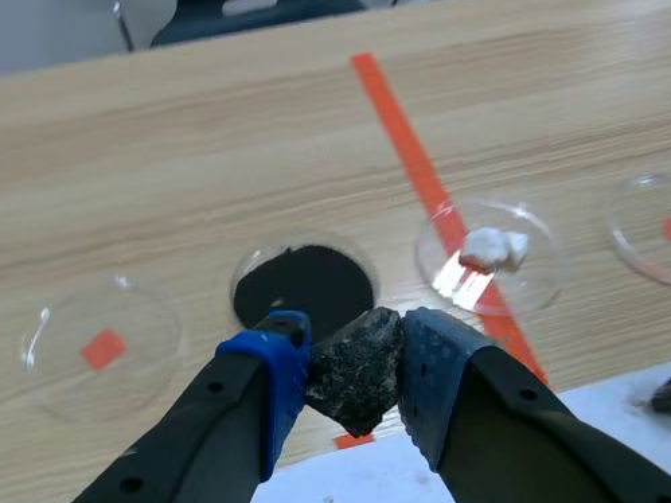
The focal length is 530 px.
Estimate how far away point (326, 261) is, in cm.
33.0
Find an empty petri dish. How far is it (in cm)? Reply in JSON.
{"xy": [102, 346], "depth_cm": 30.6}
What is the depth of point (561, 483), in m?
0.084
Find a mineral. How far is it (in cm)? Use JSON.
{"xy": [357, 357], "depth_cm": 14.0}
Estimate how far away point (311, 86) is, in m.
0.417
